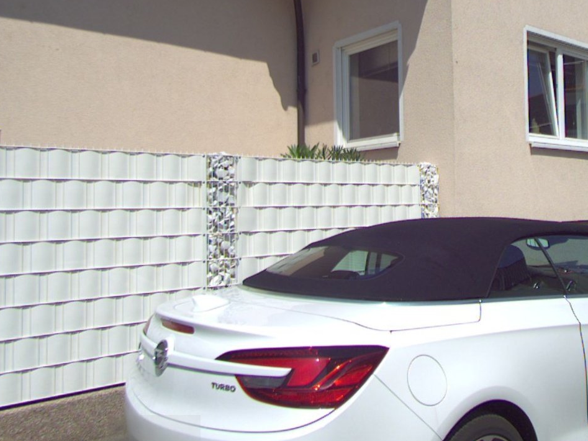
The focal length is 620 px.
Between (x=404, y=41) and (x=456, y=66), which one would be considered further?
(x=404, y=41)

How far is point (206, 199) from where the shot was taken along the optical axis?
4.99 metres

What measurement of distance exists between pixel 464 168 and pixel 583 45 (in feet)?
10.1

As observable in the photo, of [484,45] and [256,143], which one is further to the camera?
[256,143]

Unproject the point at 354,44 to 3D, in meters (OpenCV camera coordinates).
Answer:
(0.78, -2.19, 7.80)

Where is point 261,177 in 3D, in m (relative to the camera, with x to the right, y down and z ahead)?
(-0.26, -0.35, 5.27)

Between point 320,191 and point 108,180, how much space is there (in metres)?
1.89

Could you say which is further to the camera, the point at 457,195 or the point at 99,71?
the point at 99,71

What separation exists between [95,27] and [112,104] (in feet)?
2.73

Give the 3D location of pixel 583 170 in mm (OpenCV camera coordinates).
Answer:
(3825, -627, 7777)

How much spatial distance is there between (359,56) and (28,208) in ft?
19.7

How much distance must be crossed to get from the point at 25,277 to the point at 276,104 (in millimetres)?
4789

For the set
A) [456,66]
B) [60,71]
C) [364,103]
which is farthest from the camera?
[364,103]

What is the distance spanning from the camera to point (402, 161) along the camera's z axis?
23.1ft

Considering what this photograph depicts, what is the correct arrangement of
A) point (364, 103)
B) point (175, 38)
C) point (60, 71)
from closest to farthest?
1. point (60, 71)
2. point (175, 38)
3. point (364, 103)

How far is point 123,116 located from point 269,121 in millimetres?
1955

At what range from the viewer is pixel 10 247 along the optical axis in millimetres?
4221

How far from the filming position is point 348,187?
5829 millimetres

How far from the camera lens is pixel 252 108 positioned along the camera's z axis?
819cm

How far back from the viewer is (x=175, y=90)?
299 inches

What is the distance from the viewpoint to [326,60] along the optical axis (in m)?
8.13

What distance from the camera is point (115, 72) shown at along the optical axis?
719 centimetres

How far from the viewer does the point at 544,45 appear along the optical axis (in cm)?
764
